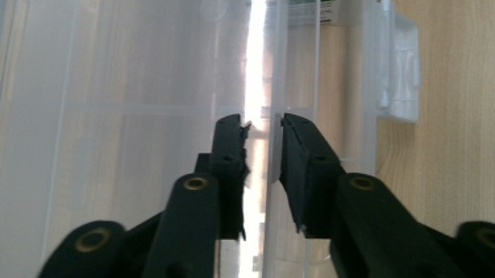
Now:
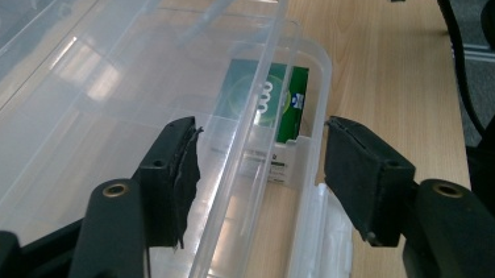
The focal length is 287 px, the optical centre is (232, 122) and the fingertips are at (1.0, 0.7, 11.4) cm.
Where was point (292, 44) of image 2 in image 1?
out of view
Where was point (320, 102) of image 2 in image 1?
out of view
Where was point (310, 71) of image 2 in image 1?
out of view
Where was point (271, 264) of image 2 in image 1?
[333, 103]
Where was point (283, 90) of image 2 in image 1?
out of view
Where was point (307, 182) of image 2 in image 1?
[366, 3]
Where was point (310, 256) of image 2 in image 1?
[383, 74]
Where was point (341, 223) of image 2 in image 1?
[406, 43]
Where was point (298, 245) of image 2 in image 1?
[368, 69]
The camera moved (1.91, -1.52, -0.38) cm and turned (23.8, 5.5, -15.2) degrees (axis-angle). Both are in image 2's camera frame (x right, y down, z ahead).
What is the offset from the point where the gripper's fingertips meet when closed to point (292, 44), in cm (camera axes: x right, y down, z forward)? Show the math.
Match in image 1: out of view, so can't triangulate
Depth by eye ≈ 26.0 cm
Right of the camera = (x − centre x) × depth ÷ focal length = (292 − 232) × 26.0 ÷ 287 = 5.4 cm
Down from the camera = (y − centre y) × depth ÷ focal length = (44 − 122) × 26.0 ÷ 287 = -7.1 cm
From the fingertips = (right, down, depth) − fingertips = (5.4, -7.1, 26.0) − (1.0, 0.7, 11.4) = (4.4, -7.8, 14.6) cm
Between the fingers? no
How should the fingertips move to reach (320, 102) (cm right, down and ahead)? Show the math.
Match in image 1: out of view, so can't triangulate
Depth by eye ≈ 22.7 cm
Right of the camera = (x − centre x) × depth ÷ focal length = (320 − 232) × 22.7 ÷ 287 = 7.0 cm
Down from the camera = (y − centre y) × depth ÷ focal length = (102 − 122) × 22.7 ÷ 287 = -1.6 cm
From the fingertips = (right, down, depth) − fingertips = (7.0, -1.6, 22.7) − (1.0, 0.7, 11.4) = (6.0, -2.3, 11.3) cm
Between the fingers? no
